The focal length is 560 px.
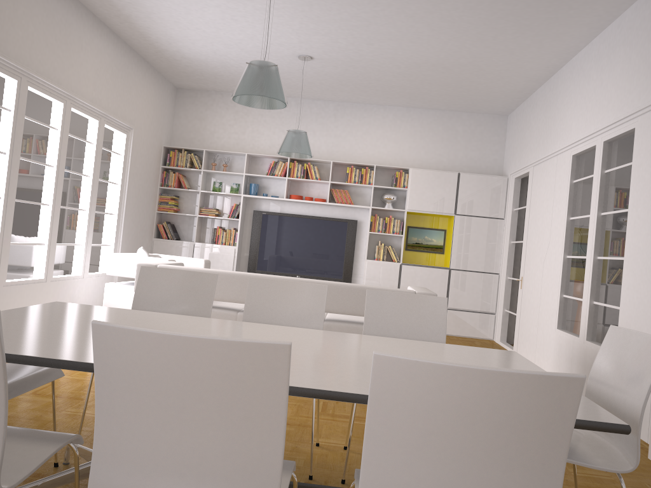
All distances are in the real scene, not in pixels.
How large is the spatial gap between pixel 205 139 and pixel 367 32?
3.99 meters

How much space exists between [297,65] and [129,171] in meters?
2.67

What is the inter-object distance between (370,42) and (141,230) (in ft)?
14.2

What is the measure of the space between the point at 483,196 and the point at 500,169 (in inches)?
27.6

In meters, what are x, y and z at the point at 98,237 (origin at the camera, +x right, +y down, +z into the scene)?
(-2.85, 0.07, 7.10)

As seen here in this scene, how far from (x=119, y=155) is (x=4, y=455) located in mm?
6334

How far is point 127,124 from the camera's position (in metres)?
7.41

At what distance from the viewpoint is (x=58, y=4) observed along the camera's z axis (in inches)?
222

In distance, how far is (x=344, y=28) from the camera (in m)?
6.06

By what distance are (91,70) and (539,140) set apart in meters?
5.48

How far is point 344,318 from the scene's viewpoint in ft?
16.7

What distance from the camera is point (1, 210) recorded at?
16.7ft

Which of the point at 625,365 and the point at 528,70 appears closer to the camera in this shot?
the point at 625,365

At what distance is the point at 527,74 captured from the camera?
6919 mm

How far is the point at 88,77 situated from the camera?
636 cm

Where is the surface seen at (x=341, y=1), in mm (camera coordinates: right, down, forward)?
(155, -2207, 5392)

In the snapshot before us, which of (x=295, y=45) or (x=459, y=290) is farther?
(x=459, y=290)

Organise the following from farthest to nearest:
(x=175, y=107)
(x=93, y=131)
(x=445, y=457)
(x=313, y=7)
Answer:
1. (x=175, y=107)
2. (x=93, y=131)
3. (x=313, y=7)
4. (x=445, y=457)

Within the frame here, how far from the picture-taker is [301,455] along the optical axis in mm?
3092

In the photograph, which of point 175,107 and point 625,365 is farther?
point 175,107

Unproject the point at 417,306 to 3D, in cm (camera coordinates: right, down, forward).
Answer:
(54, 44, 330)

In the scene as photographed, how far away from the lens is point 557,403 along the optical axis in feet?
4.13

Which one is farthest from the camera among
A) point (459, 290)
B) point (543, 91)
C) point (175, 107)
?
point (175, 107)
